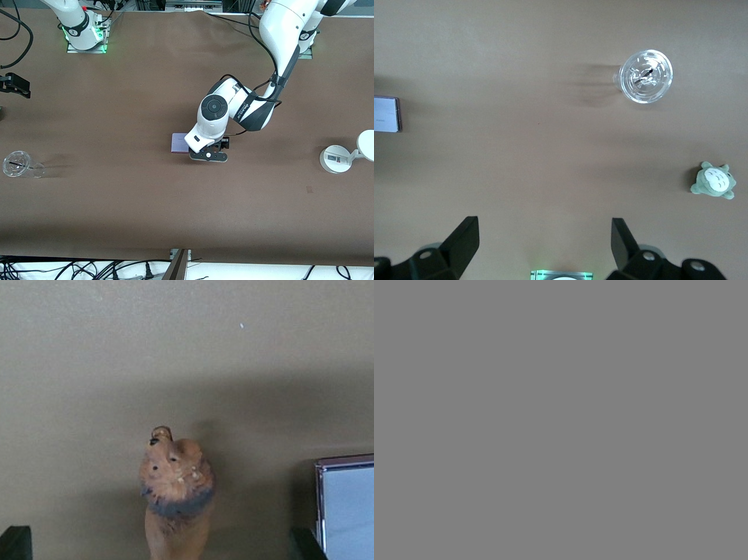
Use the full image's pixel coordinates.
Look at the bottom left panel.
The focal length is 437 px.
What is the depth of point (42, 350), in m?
0.241
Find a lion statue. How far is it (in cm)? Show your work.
Location: (175, 531)
Edge pixels: (145, 528), (210, 522)
Span in the image = √((210 − 145)² + (528 − 522)²) = 65 px
Real span ≈ 3.1 cm
Depth = focal length × real span ÷ span in the image = 437 × 3.1 ÷ 65 = 20.8 cm
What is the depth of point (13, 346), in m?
0.241
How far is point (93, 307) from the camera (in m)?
0.239
